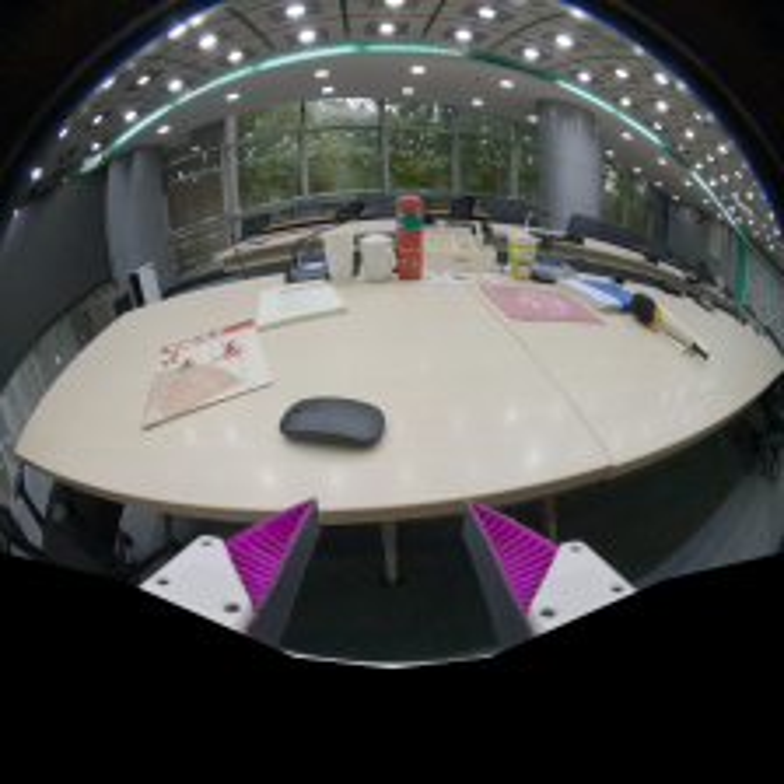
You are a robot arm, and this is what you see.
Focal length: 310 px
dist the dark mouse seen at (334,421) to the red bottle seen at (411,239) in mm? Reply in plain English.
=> Around 580 millimeters.
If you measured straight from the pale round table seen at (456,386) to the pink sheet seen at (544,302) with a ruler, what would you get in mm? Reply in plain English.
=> Looks like 428 millimeters.
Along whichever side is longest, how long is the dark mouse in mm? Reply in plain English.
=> I'd put the dark mouse at 107 millimeters.
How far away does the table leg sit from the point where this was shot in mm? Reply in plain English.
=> It's 824 millimeters away.
